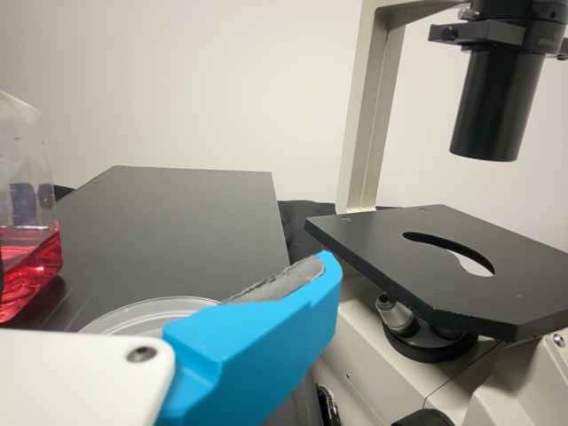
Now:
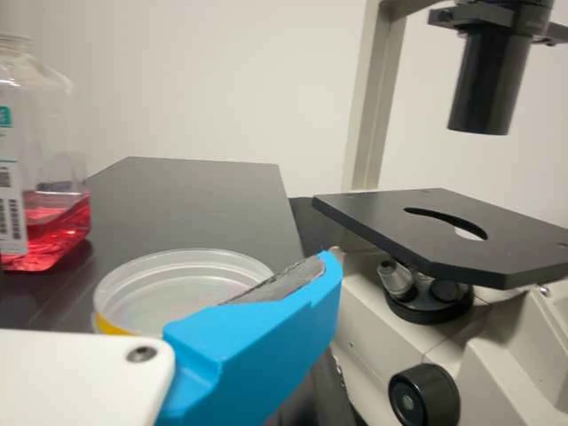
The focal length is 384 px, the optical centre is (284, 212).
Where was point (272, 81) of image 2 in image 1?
[267, 82]
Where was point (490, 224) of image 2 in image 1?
[498, 253]
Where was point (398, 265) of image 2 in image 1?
[397, 302]
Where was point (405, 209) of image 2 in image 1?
[404, 235]
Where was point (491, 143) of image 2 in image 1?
hidden
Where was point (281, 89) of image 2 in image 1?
[277, 90]
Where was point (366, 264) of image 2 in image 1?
[364, 288]
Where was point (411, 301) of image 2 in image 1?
[411, 336]
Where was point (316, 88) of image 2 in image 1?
[312, 89]
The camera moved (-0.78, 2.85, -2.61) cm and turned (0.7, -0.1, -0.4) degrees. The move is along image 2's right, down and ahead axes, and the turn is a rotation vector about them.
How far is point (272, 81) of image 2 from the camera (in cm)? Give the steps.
Same point in image 1: (267, 82)
Lens distortion: small
With the camera's turn undone = (267, 82) rotated by (-0.7, 0.1, 0.4) degrees = (269, 87)
Disparity in y = 87 - 81 = 6 px, too small to triangulate
Depth by eye ≈ 116.9 cm
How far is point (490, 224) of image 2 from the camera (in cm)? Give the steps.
Same point in image 1: (498, 253)
Lens distortion: small
With the camera's turn undone = (498, 253) rotated by (-0.7, 0.1, 0.4) degrees = (499, 259)
Disparity in y = 259 - 224 = 35 px
Pixels from centre = 259 - 212 = 47 px
Depth = (focal length · move down - pixels from centre · move ahead) / disparity = (384 · 2.85 - 47 · (-2.61)) / 35 = (1094.4 - (-122.67)) / 35 = 1217.07 / 35 = 34.8 cm
